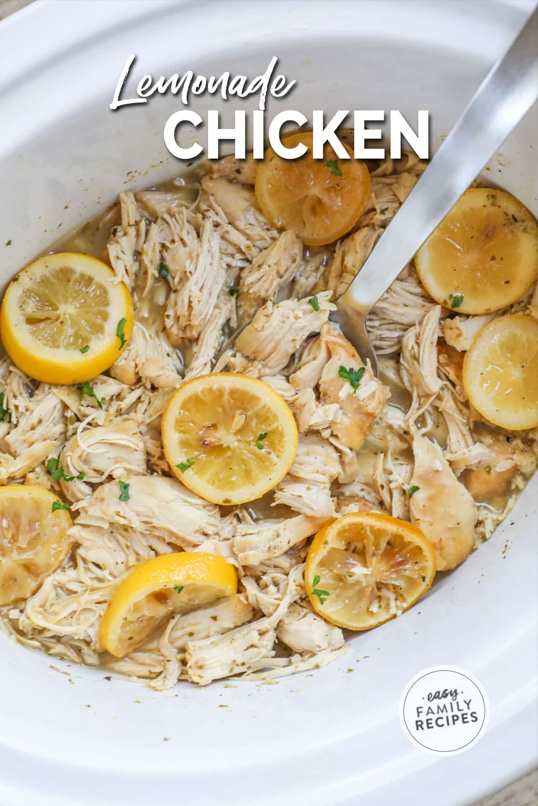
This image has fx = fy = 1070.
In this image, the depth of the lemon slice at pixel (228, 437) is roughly 45.1 centimetres.
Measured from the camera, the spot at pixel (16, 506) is 44.2 centimetres away.
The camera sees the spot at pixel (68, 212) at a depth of 44.7 centimetres.
